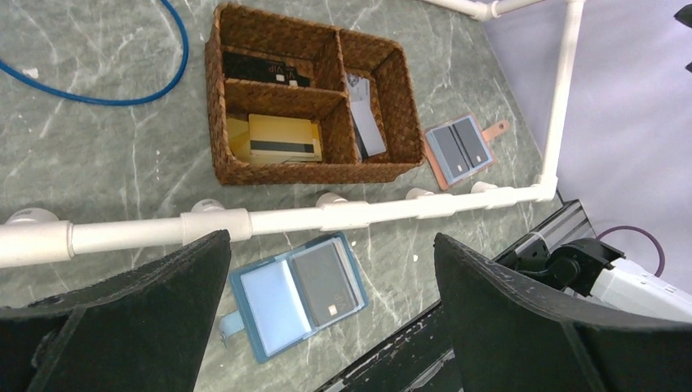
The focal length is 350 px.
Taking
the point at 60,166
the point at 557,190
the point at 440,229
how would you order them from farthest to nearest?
the point at 557,190 → the point at 440,229 → the point at 60,166

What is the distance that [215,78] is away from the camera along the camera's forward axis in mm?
371

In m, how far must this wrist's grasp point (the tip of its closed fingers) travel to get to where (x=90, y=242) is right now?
0.256

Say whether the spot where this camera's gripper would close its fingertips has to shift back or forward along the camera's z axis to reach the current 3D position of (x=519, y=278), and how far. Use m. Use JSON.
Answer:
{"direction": "back", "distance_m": 0.055}

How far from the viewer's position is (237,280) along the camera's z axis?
15.33 inches

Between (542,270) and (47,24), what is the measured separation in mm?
725

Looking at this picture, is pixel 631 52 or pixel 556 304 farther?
pixel 631 52

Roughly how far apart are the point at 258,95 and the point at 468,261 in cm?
35.7

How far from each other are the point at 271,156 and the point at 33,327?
0.400 metres

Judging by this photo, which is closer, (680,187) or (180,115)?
(180,115)

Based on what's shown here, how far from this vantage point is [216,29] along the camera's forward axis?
0.371 metres

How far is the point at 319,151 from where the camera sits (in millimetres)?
481

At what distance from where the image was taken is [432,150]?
1.914ft

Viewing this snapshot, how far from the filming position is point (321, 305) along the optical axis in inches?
16.62

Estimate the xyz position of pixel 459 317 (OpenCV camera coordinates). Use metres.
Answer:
(0.037, 0.039, 0.115)

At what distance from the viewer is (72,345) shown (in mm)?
63

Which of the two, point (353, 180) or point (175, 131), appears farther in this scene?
point (353, 180)

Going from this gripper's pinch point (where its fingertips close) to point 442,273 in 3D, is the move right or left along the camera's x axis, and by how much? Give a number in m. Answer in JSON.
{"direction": "right", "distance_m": 0.043}

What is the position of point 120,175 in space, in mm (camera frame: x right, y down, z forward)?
(-237, -23, 368)

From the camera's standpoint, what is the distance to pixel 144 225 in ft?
1.041

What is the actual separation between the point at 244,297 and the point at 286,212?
0.345 feet

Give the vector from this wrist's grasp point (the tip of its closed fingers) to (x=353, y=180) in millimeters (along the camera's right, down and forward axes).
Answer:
(18, -42, 326)

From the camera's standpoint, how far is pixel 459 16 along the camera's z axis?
73.2 centimetres

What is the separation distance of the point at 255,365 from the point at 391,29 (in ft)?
1.859

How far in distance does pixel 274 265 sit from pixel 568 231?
0.636 m

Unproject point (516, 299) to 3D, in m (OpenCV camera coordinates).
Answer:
(0.039, 0.023, 0.079)

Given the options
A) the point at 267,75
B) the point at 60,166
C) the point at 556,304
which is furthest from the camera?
the point at 267,75
